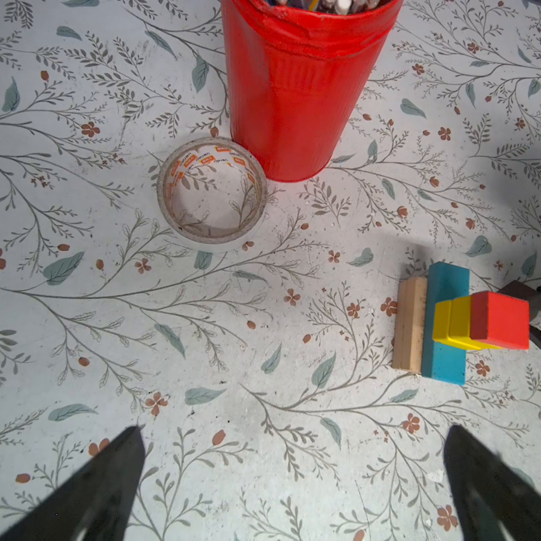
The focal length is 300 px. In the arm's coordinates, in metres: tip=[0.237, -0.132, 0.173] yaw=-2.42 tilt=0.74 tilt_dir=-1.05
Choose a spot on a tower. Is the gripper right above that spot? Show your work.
Tower: at (446, 323)
Going straight down, the gripper lands at: (254, 391)
Gap right in the image ≈ 0.138 m
Gap up in the image ≈ 0.048 m
Image right, in the arm's axes = (cos(yaw), sin(yaw)) = (cos(-2.42), sin(-2.42)) = (-0.751, -0.661)
Image up, in the arm's axes = (-sin(yaw), cos(yaw)) = (0.661, -0.751)
Move = gap right · image right + gap up · image up = 0.138 · (-0.751, -0.661) + 0.048 · (0.661, -0.751) = (-0.072, -0.127) m
Goal = tip + move = (0.237, -0.132) + (-0.072, -0.127) = (0.165, -0.259) m
Distance to move = √((-0.072)² + (-0.127)²) = 0.146 m
Lined up (within 0.02 m)? 0.146 ≥ 0.02, so no
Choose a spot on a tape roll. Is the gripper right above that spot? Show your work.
Tape roll: at (211, 193)
Going straight down, the gripper lands at: (254, 391)
Gap right in the image ≈ -0.044 m
Gap up in the image ≈ 0.162 m
Image right, in the arm's axes = (cos(yaw), sin(yaw)) = (cos(-2.42), sin(-2.42)) = (-0.751, -0.661)
Image up, in the arm's axes = (-sin(yaw), cos(yaw)) = (0.661, -0.751)
Move = gap right · image right + gap up · image up = -0.044 · (-0.751, -0.661) + 0.162 · (0.661, -0.751) = (0.140, -0.093) m
Goal = tip + move = (0.237, -0.132) + (0.140, -0.093) = (0.377, -0.225) m
Distance to move = √(0.140² + (-0.093)²) = 0.168 m
Lined up (within 0.02 m)? 0.168 ≥ 0.02, so no
